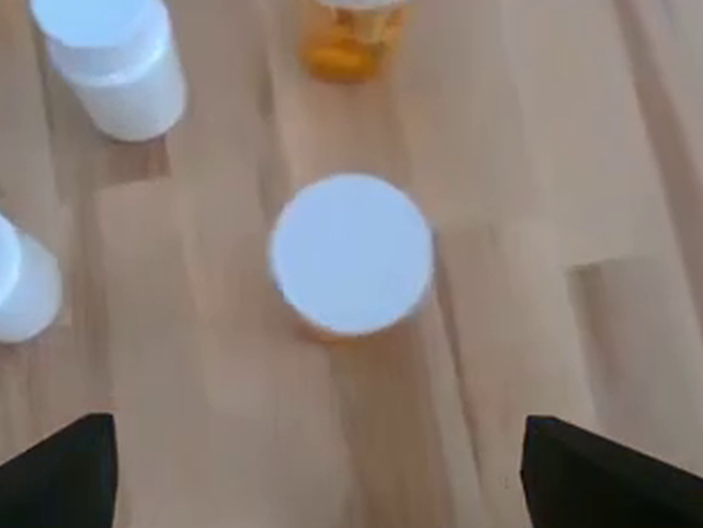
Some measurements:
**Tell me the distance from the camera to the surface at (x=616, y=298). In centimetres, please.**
That's 28.4cm.

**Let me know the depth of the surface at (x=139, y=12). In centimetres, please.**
The depth is 21.5cm.

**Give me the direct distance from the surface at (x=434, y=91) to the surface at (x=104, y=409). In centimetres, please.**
About 17.1cm.

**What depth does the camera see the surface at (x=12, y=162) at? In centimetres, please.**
27.3cm.

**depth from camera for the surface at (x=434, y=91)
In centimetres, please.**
Roughly 29.4cm from the viewpoint.

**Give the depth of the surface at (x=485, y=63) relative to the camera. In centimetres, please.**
29.9cm, roughly.

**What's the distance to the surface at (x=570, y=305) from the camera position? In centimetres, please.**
It's roughly 28.1cm from the lens.

